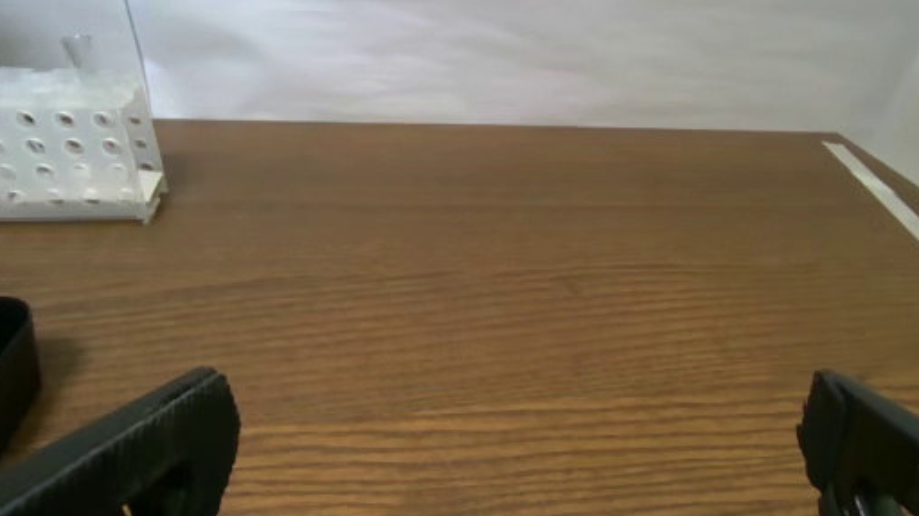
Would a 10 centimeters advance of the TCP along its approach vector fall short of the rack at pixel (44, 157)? Yep.
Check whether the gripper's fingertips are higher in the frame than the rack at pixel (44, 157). Nope.
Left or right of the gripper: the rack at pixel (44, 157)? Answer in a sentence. To center on the rack at pixel (44, 157), the arm must translate left.
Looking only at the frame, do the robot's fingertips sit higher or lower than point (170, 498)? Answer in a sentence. In the frame, the robot's fingertips appear higher than point (170, 498).
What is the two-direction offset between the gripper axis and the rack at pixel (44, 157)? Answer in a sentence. The alignment correction needed for the rack at pixel (44, 157) in the gripper's own frame is 32.1 centimeters left and 7.1 centimeters down.
